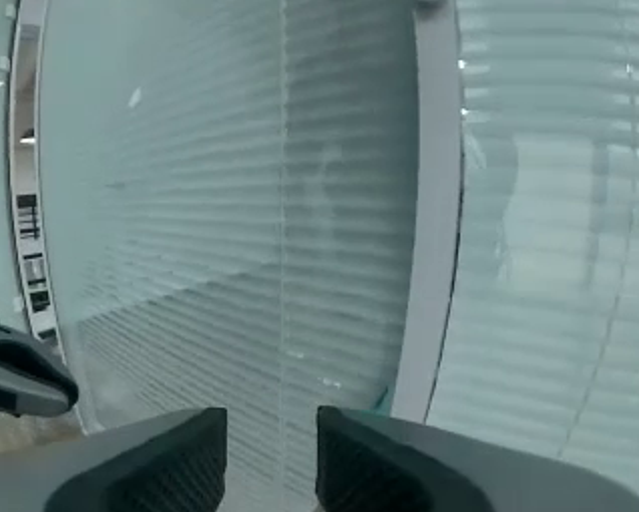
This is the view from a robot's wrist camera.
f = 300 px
<question>Give me the range from the camera to the spot at pixel (113, 258). [cm]</question>
<answer>55.3</answer>
<question>Which has the lower depth value, the spot at pixel (344, 294) or the spot at pixel (410, 115)?</question>
<answer>spot at pixel (410, 115)</answer>
<question>Could you estimate how far the spot at pixel (338, 239) is from the camera in cm?</question>
<answer>31.8</answer>
<question>the depth at the spot at pixel (543, 358) in cm?</question>
<answer>23.8</answer>
<question>What is the distance between the camera and the spot at pixel (390, 274) in cm?</question>
<answer>29.9</answer>
<question>Based on this photo, what's the distance between the spot at pixel (344, 294) and the spot at pixel (527, 324) in cm?</question>
<answer>17.8</answer>
<question>Please tell me the depth of the spot at pixel (527, 324) as seen from the camera. [cm]</question>
<answer>24.2</answer>
<question>Calculate the distance from the spot at pixel (113, 258) to the spot at pixel (543, 358). [cm]</question>
<answer>71.5</answer>
